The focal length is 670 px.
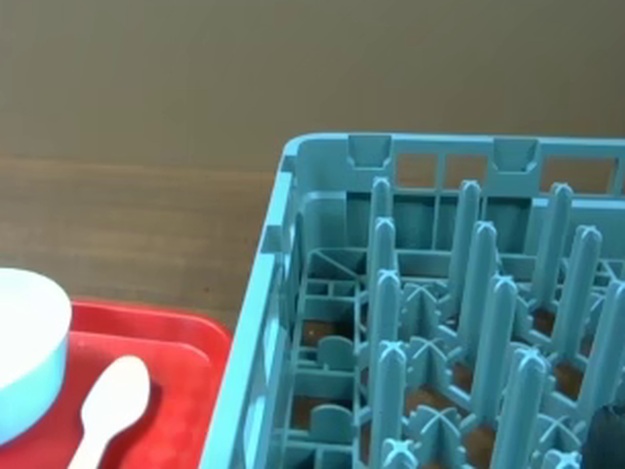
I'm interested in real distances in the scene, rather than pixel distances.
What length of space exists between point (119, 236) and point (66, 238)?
0.04m

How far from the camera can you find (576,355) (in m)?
0.39

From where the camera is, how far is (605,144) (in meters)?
0.44

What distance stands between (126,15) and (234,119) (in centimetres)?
14.0

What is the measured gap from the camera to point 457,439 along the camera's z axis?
31.5cm

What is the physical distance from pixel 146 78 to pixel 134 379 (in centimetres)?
35.3

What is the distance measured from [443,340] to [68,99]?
448 mm

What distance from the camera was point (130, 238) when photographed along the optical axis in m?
0.54

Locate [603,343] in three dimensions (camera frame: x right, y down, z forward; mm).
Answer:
(134, 50, 321)

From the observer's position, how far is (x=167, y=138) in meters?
0.65

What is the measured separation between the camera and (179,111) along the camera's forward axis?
63.8 cm

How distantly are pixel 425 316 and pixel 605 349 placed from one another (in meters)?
0.11

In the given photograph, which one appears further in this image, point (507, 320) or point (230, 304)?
point (230, 304)

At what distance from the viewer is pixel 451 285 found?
0.43 meters

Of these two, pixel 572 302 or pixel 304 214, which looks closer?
pixel 572 302

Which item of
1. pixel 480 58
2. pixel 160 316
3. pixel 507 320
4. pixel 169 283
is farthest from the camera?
pixel 480 58

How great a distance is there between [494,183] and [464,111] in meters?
0.17

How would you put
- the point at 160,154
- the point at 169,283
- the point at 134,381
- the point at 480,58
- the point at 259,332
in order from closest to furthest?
the point at 259,332 → the point at 134,381 → the point at 169,283 → the point at 480,58 → the point at 160,154

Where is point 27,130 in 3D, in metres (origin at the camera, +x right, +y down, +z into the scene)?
(-0.295, -0.108, 0.665)

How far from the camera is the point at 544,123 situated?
1.988 ft

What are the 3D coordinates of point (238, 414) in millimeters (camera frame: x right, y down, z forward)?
(-25, 60, 225)

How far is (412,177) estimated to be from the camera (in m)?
0.47

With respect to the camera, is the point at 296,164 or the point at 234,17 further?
the point at 234,17
